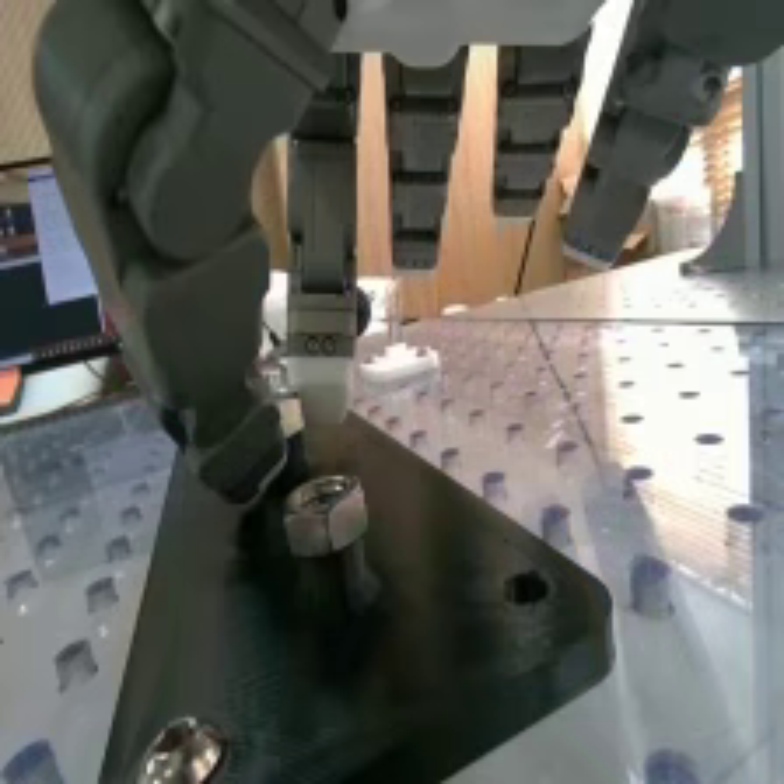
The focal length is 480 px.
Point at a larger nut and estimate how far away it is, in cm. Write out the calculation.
Position in the image: (327, 516)
Opposite edges: (285, 516), (365, 516)
Apparent size = 365 - 285 = 80 px
Physical size ≈ 1.3 cm
Depth = focal length × physical size / apparent size = 480 × 1.3 / 80 = 7.8 cm
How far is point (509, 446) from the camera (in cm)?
14.7
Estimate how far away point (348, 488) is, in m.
0.08
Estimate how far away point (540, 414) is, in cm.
16.7
